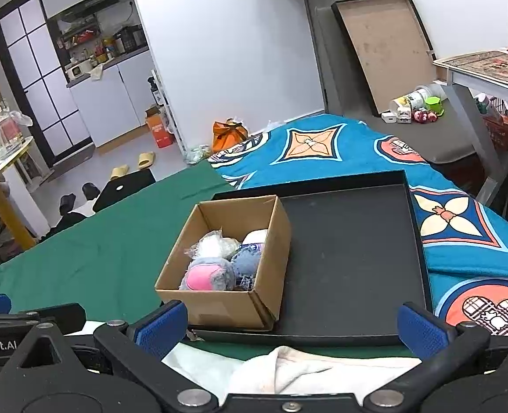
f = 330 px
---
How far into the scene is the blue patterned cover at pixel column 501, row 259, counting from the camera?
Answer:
407mm
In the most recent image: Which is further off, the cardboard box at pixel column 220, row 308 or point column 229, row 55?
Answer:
Point column 229, row 55
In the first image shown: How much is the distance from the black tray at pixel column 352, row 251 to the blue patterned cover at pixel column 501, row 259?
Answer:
257mm
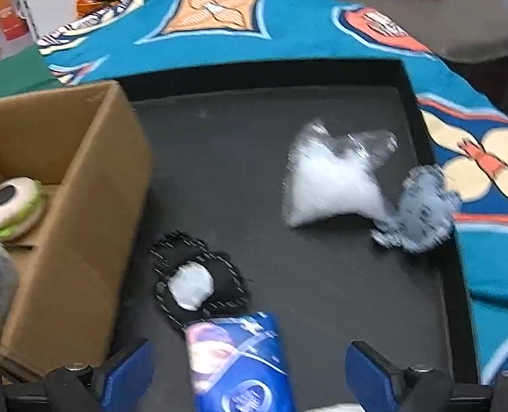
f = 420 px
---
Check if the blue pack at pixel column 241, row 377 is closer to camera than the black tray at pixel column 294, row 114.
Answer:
Yes
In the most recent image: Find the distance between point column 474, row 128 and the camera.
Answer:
353mm
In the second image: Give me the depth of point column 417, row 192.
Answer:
275mm
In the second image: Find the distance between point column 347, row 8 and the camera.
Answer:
545mm
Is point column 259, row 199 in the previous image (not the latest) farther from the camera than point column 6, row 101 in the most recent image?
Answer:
Yes
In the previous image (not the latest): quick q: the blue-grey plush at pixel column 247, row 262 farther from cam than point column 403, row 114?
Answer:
No
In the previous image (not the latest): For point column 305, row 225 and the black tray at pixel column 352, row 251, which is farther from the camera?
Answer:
Point column 305, row 225
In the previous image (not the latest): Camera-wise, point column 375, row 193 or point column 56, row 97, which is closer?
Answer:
Point column 375, row 193
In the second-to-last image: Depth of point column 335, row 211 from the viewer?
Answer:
619mm
